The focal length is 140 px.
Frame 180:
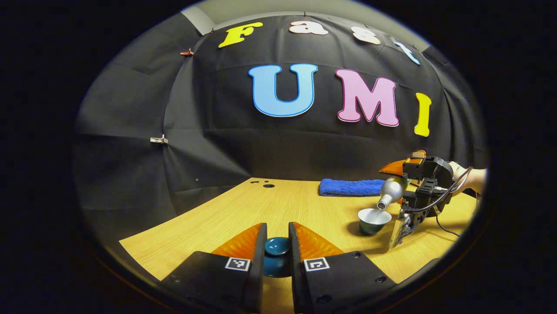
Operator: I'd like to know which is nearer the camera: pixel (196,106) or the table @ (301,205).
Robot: the table @ (301,205)
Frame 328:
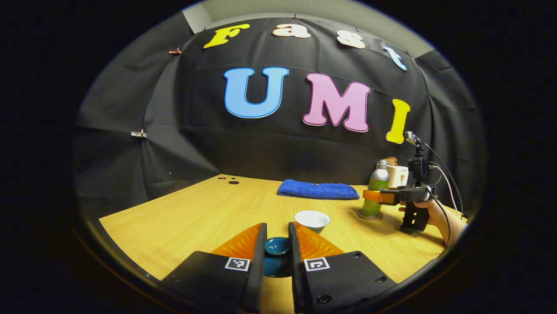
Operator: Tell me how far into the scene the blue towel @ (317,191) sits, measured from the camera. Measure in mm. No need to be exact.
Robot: 572 mm
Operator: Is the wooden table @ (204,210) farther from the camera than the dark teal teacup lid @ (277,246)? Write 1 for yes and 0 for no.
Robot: 1
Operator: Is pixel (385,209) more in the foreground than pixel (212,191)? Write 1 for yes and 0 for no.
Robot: 1
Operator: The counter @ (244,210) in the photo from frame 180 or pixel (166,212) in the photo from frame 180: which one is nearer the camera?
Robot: the counter @ (244,210) in the photo from frame 180
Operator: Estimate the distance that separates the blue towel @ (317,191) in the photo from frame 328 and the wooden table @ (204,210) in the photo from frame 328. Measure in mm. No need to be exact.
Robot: 449 mm
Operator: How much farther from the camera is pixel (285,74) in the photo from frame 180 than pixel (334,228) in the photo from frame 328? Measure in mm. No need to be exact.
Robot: 270 mm
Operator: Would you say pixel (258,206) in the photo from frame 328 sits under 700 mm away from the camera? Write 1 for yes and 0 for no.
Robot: 1
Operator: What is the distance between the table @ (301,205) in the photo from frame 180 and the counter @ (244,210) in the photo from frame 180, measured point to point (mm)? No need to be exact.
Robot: 188 mm
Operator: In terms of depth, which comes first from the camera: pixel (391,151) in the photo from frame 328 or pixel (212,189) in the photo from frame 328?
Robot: pixel (212,189) in the photo from frame 328
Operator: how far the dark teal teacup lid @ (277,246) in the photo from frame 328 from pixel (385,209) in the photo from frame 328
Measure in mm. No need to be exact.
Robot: 507 mm
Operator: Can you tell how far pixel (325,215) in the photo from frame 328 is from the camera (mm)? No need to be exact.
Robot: 292 mm
